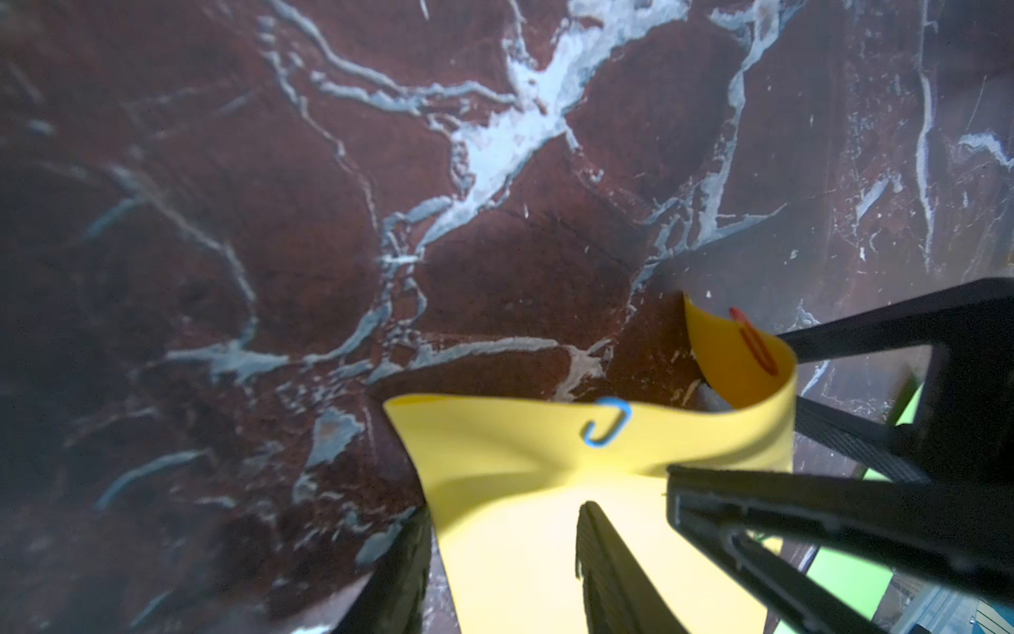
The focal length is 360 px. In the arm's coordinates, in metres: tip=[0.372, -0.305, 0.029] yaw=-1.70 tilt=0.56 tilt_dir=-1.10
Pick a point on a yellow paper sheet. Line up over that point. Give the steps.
Yellow paper sheet: at (522, 456)
Spot straight below the gripper: (494, 499)
Error right in the image ≈ 0.009 m
Error up in the image ≈ 0.011 m
Image right, in the arm's axes = (cos(yaw), sin(yaw)) = (cos(-1.70), sin(-1.70)) = (-0.129, -0.992)
Image up, in the arm's axes = (-sin(yaw), cos(yaw)) = (0.992, -0.129)
Move = error right * image right + error up * image up = 0.009 * (-0.129, -0.992) + 0.011 * (0.992, -0.129) = (0.010, -0.010) m
Target = tip + move = (0.372, -0.305) + (0.010, -0.010) = (0.382, -0.315) m
Length of the move = sqrt(0.010^2 + (-0.010)^2) = 0.014 m
Lined up before the move (within 0.02 m)? 0.014 < 0.02, so yes
